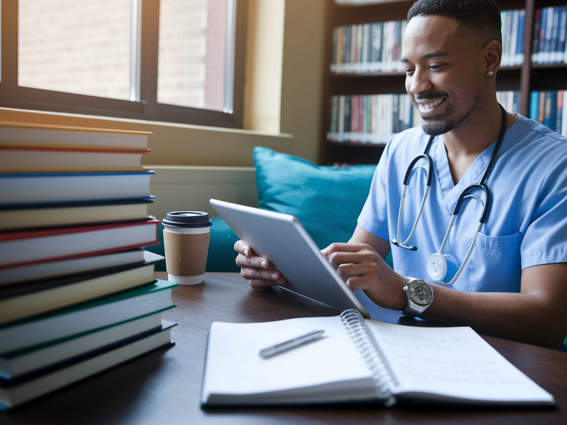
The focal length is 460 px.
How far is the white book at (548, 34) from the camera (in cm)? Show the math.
Opposite edges: (553, 7), (548, 63)
True span across the line of sight ≈ 27.2 cm
Span in pixels = √((553 - 548)² + (63 - 7)²) = 56 px
Distance = focal length × true span / span in pixels = 460 × 27.2 / 56 = 223.4 cm
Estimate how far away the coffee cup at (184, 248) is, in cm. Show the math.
Opposite edges: (187, 211), (187, 284)
True span across the line of sight ≈ 14.9 cm
Span in pixels = 284 - 211 = 73 px
Distance = focal length × true span / span in pixels = 460 × 14.9 / 73 = 93.9 cm
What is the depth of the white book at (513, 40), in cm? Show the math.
Opposite edges: (516, 9), (514, 65)
True span across the line of sight ≈ 28.0 cm
Span in pixels = √((516 - 514)² + (65 - 9)²) = 56 px
Distance = focal length × true span / span in pixels = 460 × 28.0 / 56 = 230.0 cm
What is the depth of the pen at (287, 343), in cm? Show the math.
Opposite edges: (259, 355), (324, 332)
True span across the line of sight ≈ 8.6 cm
Span in pixels = √((324 - 259)² + (355 - 332)²) = 69 px
Distance = focal length × true span / span in pixels = 460 × 8.6 / 69 = 57.3 cm
